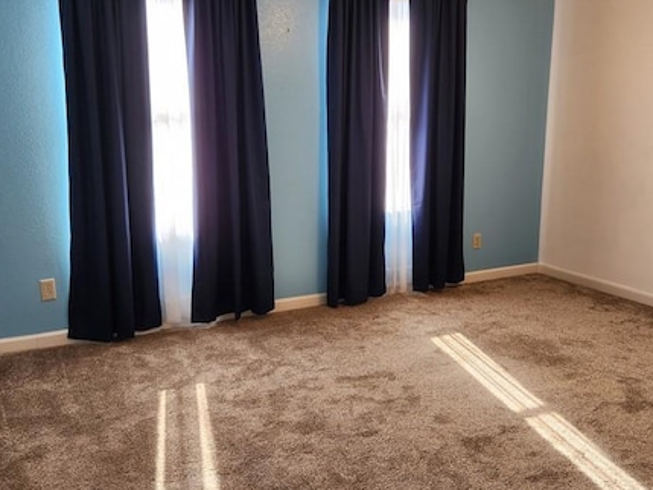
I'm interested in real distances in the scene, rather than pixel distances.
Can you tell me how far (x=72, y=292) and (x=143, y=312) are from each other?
15.5 inches

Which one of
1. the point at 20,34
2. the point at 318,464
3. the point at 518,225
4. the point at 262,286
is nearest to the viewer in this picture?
the point at 318,464

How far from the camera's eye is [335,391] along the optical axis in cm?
276

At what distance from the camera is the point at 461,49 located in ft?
13.2

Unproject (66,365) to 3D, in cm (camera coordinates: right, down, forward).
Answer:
(-131, 61, 305)

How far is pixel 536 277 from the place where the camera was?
183 inches

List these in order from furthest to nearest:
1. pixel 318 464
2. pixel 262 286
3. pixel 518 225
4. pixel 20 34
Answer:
pixel 518 225, pixel 262 286, pixel 20 34, pixel 318 464

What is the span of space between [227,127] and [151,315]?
1.17 meters

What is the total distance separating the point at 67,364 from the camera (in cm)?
307

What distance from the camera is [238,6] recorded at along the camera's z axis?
331 centimetres

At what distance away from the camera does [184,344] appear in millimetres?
3331

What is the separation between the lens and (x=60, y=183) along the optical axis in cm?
318

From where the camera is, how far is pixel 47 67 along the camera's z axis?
10.0ft

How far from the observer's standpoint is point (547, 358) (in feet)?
10.2

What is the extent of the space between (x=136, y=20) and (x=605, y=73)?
3144 mm

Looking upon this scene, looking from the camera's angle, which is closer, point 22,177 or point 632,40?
point 22,177

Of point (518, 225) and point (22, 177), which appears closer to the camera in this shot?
point (22, 177)

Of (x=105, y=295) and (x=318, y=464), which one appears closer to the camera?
(x=318, y=464)

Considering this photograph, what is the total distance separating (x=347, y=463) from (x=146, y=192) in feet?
6.09

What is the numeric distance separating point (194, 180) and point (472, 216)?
2.16m

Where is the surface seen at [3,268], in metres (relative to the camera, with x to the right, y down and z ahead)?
(-1.68, 0.12, 3.15)

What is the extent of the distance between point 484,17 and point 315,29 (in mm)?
1353

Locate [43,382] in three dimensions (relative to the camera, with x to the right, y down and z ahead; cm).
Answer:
(-134, 65, 287)
